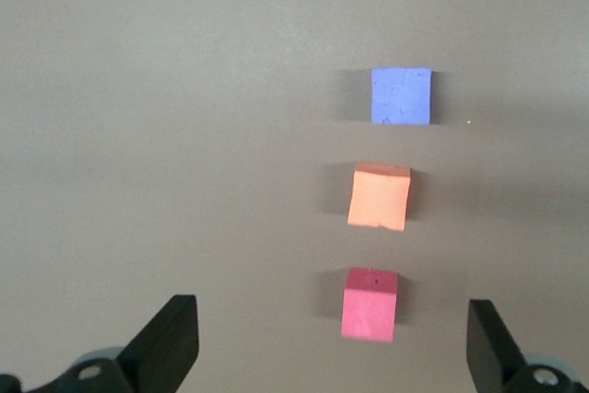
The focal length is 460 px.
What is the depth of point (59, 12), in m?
0.550
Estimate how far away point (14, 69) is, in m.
0.566
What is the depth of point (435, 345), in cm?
58.8
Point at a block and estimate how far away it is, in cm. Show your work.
Position in the image: (380, 185)
Edge pixels: (353, 192), (407, 199)
Size in pixels = sqrt((407 - 353)**2 + (199 - 192)**2) = 54 px
Real size ~ 6.0 cm
Distance from the camera = focal length * real size / size in pixels = 460 * 6.0 / 54 = 51.1 cm
